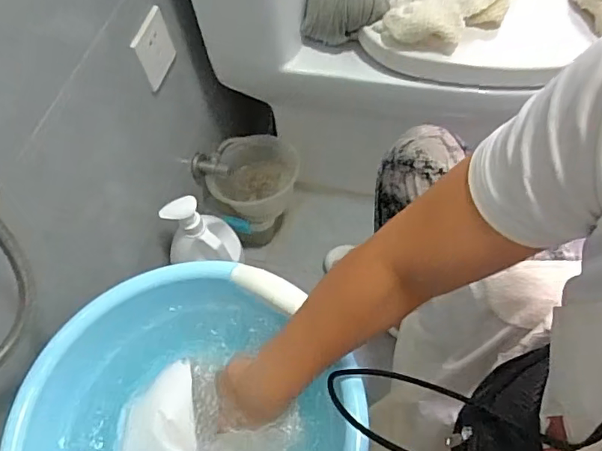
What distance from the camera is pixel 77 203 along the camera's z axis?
33.28 inches

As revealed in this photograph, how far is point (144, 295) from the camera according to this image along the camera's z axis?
1.911ft

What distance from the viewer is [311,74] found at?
82.6 cm

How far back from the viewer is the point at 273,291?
563 millimetres

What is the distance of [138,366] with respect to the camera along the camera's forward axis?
0.596 m

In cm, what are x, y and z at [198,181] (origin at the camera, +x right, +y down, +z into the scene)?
(-19.1, -8.3, 97.8)

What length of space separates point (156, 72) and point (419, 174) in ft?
1.382

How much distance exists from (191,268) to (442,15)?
498mm

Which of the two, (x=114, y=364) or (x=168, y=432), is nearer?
(x=168, y=432)

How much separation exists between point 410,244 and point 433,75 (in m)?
0.478

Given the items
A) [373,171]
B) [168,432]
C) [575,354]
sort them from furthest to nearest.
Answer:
[373,171]
[168,432]
[575,354]

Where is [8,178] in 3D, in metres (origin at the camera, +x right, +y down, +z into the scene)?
(-0.429, -0.070, 0.775)

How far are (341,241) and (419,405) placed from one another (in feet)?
1.775

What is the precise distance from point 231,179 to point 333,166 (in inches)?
8.71

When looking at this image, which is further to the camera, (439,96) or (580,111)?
(439,96)

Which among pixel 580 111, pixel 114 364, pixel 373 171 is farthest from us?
pixel 373 171

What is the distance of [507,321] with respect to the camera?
54.3 cm

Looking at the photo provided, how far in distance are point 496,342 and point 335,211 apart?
612 mm

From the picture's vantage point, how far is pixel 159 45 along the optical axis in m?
0.762

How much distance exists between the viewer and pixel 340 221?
110.8 centimetres

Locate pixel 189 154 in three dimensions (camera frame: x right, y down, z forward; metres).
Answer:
(-0.201, -0.130, 0.946)

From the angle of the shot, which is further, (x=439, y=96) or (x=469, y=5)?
(x=439, y=96)

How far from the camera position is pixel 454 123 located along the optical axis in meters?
0.863
